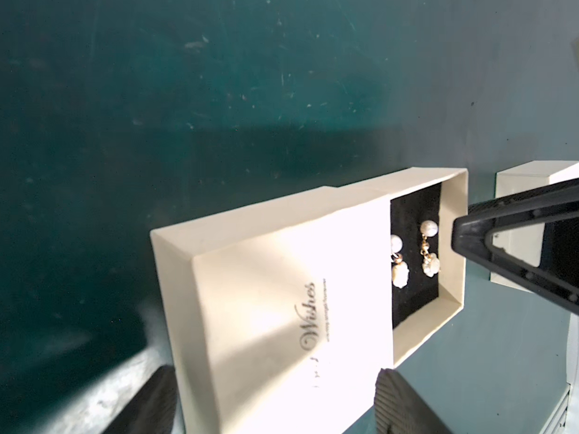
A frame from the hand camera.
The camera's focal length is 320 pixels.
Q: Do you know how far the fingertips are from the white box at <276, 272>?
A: 34 millimeters
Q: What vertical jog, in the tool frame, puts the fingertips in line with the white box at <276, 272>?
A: up by 33 millimeters
